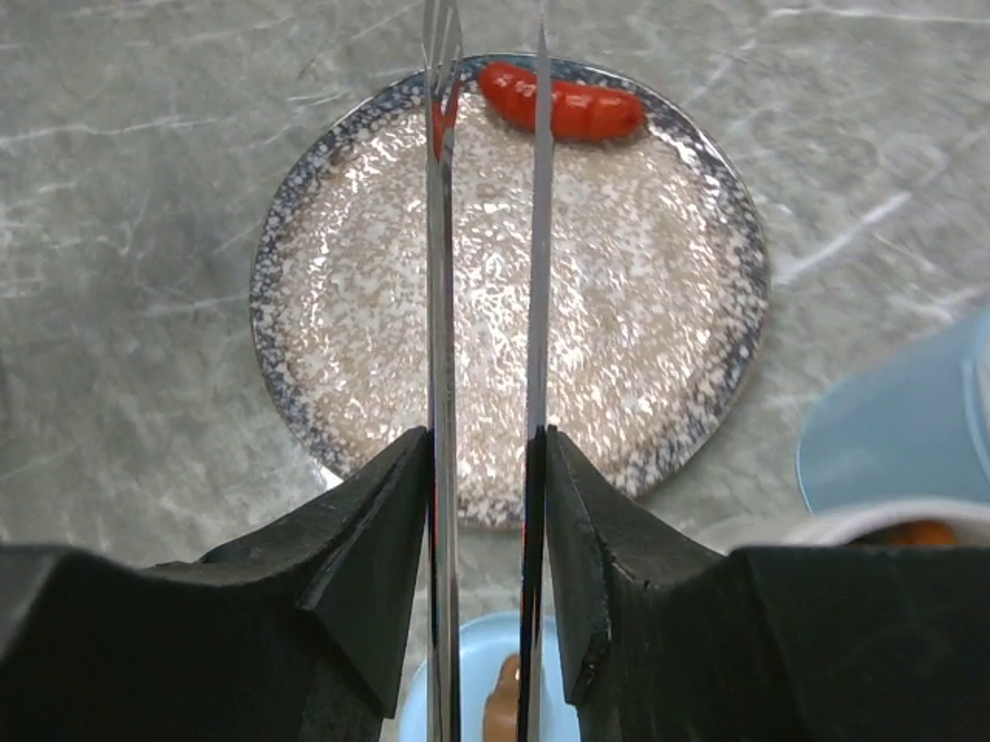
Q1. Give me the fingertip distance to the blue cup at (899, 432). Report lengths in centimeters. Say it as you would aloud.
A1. Sixteen centimetres

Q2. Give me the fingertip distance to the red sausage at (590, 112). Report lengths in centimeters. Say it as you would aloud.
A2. Twenty-five centimetres

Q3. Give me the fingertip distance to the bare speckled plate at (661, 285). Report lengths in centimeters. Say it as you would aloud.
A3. Twenty-one centimetres

